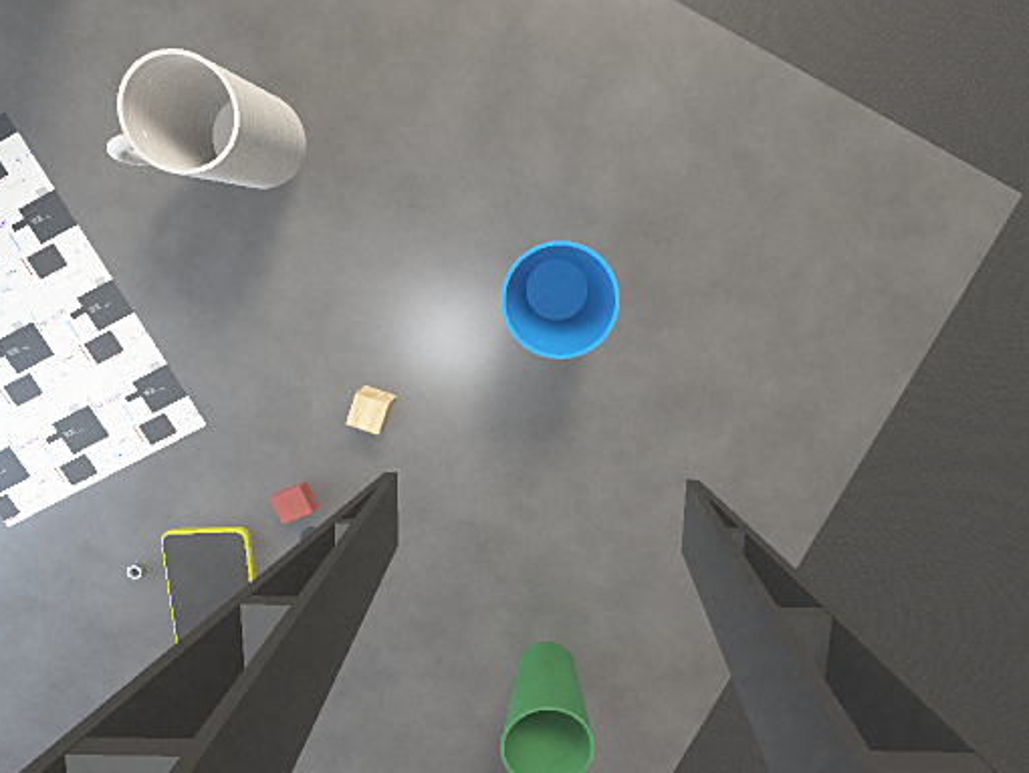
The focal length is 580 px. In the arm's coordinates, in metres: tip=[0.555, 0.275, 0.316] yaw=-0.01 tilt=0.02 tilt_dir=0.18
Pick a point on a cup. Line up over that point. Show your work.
Cup: at (559, 299)
Going straight down, the gripper lands at: (540, 310)
Gap right in the image ≈ 0.017 m
Gap up in the image ≈ 0.010 m
Image right, in the arm's axes = (cos(yaw), sin(yaw)) = (cos(-0.01), sin(-0.01)) = (1.000, -0.010)
Image up, in the arm's axes = (-sin(yaw), cos(yaw)) = (0.010, 1.000)
Move = gap right * image right + gap up * image up = 0.017 * (1.000, -0.010) + 0.010 * (0.010, 1.000) = (0.017, 0.010) m
Goal = tip + move = (0.555, 0.275) + (0.017, 0.010) = (0.572, 0.285) m
Length of the move = sqrt(0.017^2 + 0.010^2) = 0.01972 m
Lined up already (within 0.02 m)? 0.01972 < 0.02, so yes
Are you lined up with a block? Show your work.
Block: at (370, 410)
Going straight down, the gripper lands at: (540, 310)
Gap right in the image ≈ -0.142 m
Gap up in the image ≈ -0.085 m
Image right, in the arm's axes = (cos(yaw), sin(yaw)) = (cos(-0.01), sin(-0.01)) = (1.000, -0.010)
Image up, in the arm's axes = (-sin(yaw), cos(yaw)) = (0.010, 1.000)
Move = gap right * image right + gap up * image up = -0.142 * (1.000, -0.010) + (-0.085) * (0.010, 1.000) = (-0.143, -0.084) m
Goal = tip + move = (0.555, 0.275) + (-0.143, -0.084) = (0.412, 0.191) m
Length of the move = sqrt((-0.143)^2 + (-0.084)^2) = 0.166 m
Lined up (within 0.02 m)? 0.166 >= 0.02, so no
